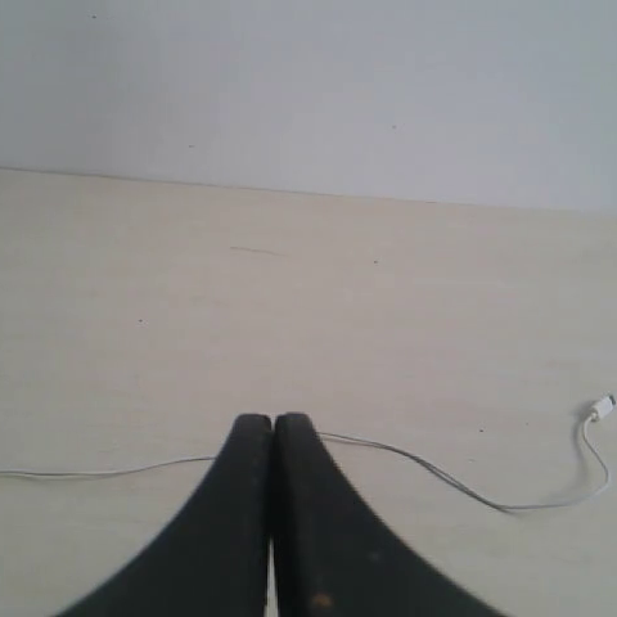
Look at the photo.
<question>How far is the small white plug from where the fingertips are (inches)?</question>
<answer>approx. 15.4 inches</answer>
